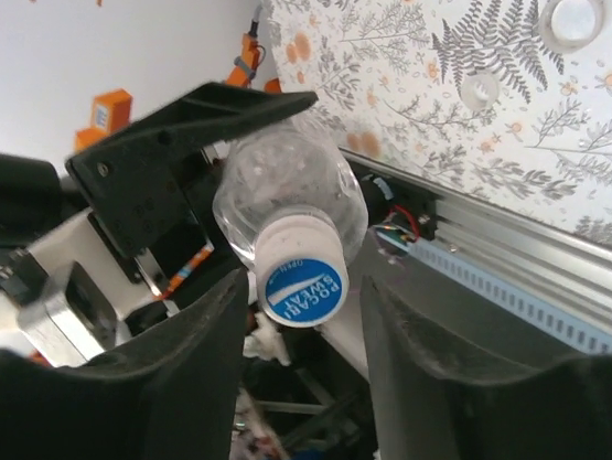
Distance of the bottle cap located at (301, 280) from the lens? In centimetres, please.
13 cm or so.
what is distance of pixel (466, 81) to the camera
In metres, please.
Roughly 0.41 m.
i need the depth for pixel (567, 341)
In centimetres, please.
Around 45 cm.
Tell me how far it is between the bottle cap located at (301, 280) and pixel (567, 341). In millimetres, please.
About 428 mm apart.
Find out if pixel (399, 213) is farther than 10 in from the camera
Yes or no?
yes
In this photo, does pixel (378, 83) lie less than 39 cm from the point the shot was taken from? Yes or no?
no
